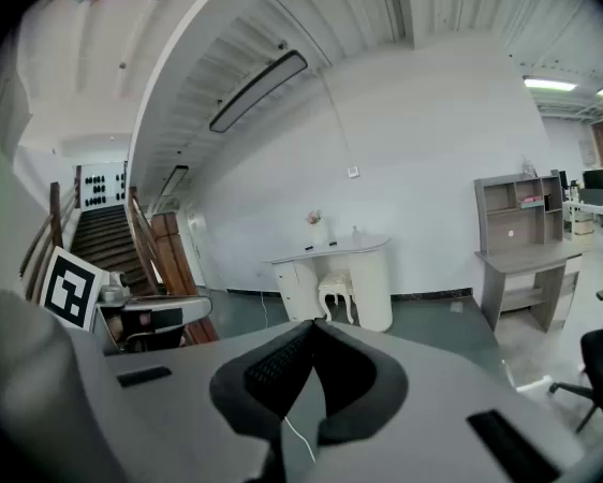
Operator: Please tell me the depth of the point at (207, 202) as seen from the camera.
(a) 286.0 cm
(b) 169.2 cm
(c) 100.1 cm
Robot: a
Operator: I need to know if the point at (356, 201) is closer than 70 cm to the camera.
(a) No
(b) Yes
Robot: a
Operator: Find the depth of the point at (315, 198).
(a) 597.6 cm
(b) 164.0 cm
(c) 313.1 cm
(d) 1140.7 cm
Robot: b
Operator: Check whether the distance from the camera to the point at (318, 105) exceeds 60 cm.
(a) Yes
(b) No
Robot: a
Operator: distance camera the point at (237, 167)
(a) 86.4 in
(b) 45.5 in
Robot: a
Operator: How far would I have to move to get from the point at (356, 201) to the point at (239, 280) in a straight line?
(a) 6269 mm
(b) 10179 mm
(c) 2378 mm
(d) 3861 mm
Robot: c
